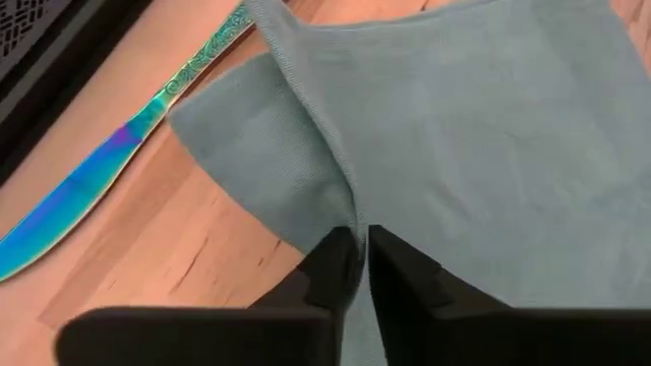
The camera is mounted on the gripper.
The cloth at [446, 125], when compared with the knife at [39, 232] in the photo, sits on the right.
Vertical direction in the photo, the cloth at [446, 125] to the knife at [39, 232]: down.
